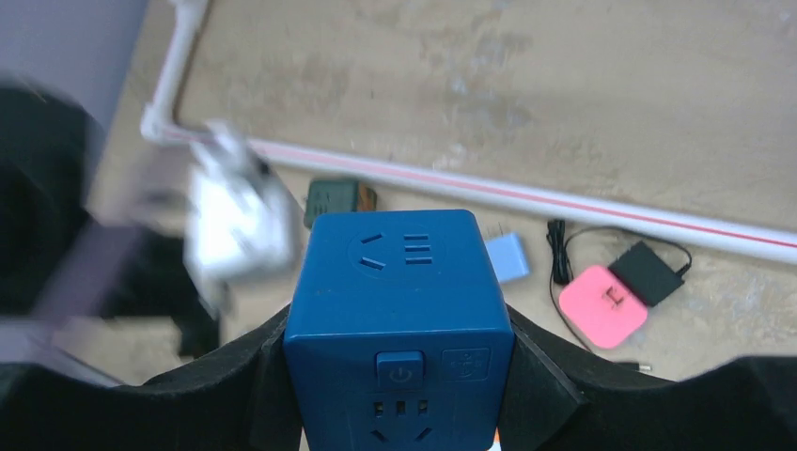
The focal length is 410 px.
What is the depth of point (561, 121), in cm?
41.4
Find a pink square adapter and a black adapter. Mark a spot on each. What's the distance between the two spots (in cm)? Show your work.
Pink square adapter: at (599, 304), depth ≈ 36.6 cm
Black adapter: at (640, 270), depth ≈ 35.3 cm
Offset in the image plane ≈ 4.4 cm
Depth offset = 36.6 - 35.3 = 1.3 cm
Total distance = √(offset in the image plane² + depth offset²) = √(4.4² + 1.3²) = 4.6 cm
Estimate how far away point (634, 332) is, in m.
0.369
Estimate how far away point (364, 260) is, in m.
0.115
